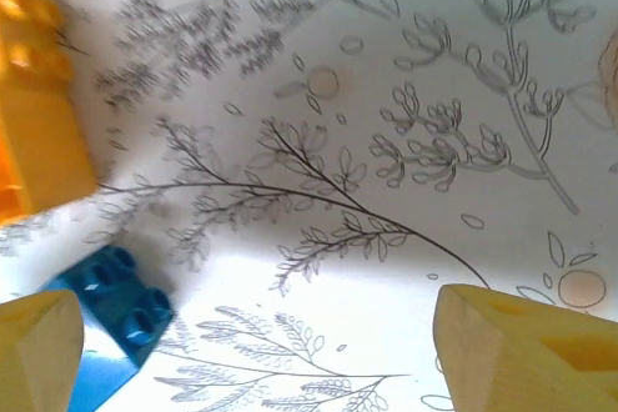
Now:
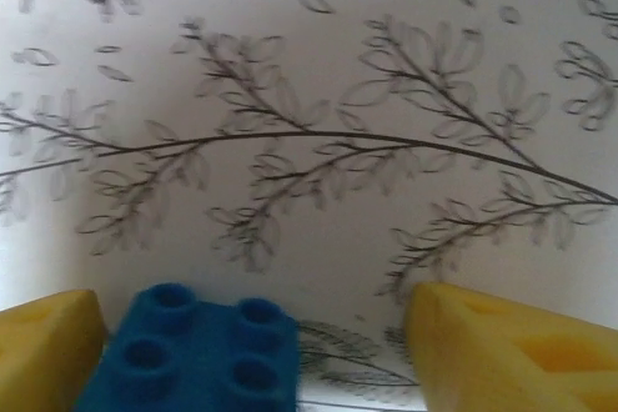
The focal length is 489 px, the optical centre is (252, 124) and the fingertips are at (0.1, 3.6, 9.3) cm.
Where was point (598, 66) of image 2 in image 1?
[393, 149]
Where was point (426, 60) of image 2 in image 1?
[295, 143]
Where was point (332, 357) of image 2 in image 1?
[241, 333]
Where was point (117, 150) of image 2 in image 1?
[115, 190]
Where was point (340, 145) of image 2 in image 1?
[245, 191]
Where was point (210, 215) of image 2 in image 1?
[167, 233]
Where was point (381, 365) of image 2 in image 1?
[273, 339]
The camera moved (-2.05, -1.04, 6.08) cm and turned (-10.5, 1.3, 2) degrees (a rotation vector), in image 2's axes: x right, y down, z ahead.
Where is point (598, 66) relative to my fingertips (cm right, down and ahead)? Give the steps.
Match in image 1: (393, 149)
Lens distortion: small
With the camera's turn undone = (393, 149) rotated by (10.5, -1.3, -2) degrees = (381, 54)
Parallax in x = 381 - 598 = -217 px
Pixels from centre = 381 - 252 = 129 px
Depth = (focal length · move right - pixels from centre · move ahead) / parallax = (489 · (-2.05) - 129 · 6.08) / (-217) = (-1002.45 - 784.32) / (-217) = -1786.77 / (-217) = 8.2 cm
Right of the camera = (x - centre x) · depth / focal length = (598 - 252) · 8.2 / 489 = 5.8 cm
Down from the camera = (y - centre y) · depth / focal length = (66 - 124) · 8.2 / 489 = -1.0 cm
From the fingertips = (right, down, depth) - fingertips = (5.8, -1.0, 8.2) - (0.1, 3.6, 9.3) = (5.7, -4.6, -1.1) cm
Between the fingers? no
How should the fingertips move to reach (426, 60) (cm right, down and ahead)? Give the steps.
Match in image 1: (295, 143)
Lens distortion: small
With the camera's turn undone = (295, 143) rotated by (10.5, -1.3, -2) degrees = (283, 52)
Parallax in x = 283 - 426 = -143 px
Pixels from centre = 283 - 252 = 31 px
Depth = (focal length · move right - pixels from centre · move ahead) / parallax = (489 · (-2.05) - 31 · 6.08) / (-143) = (-1002.45 - 188.48) / (-143) = -1190.93 / (-143) = 8.3 cm
Right of the camera = (x - centre x) · depth / focal length = (426 - 252) · 8.3 / 489 = 3.0 cm
Down from the camera = (y - centre y) · depth / focal length = (60 - 124) · 8.3 / 489 = -1.1 cm
From the fingertips = (right, down, depth) - fingertips = (3.0, -1.1, 8.3) - (0.1, 3.6, 9.3) = (2.9, -4.7, -1.0) cm
Between the fingers? no
